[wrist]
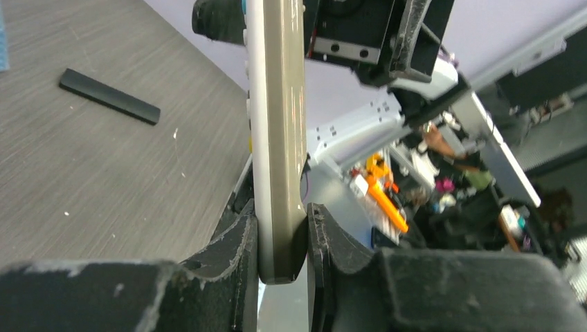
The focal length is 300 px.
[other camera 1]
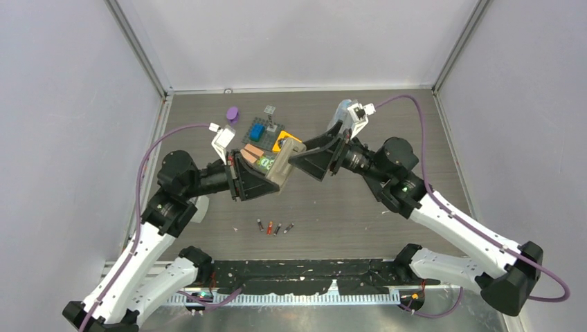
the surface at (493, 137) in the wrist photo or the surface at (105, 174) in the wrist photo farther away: the surface at (493, 137) in the wrist photo
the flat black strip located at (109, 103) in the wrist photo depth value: 0.49 m
